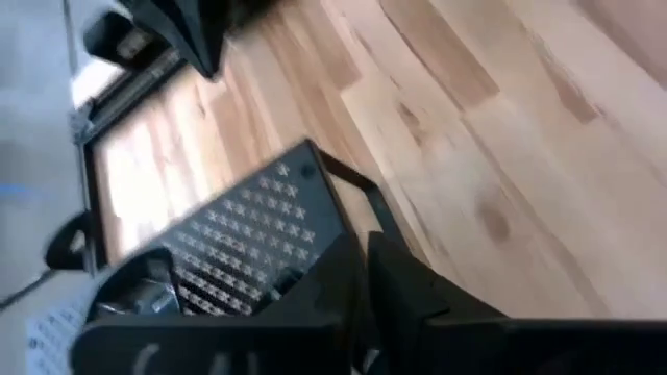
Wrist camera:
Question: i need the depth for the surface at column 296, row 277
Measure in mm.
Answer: Approximately 200 mm.

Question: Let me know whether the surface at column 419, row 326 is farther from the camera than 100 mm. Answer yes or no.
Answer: No.

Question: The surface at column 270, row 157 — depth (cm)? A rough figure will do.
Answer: Approximately 41 cm.

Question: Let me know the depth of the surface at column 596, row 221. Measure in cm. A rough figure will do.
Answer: Approximately 26 cm.

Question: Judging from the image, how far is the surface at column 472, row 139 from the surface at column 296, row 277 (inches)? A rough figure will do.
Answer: Approximately 8 in.

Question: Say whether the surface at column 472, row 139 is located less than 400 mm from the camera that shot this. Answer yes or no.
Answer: Yes.

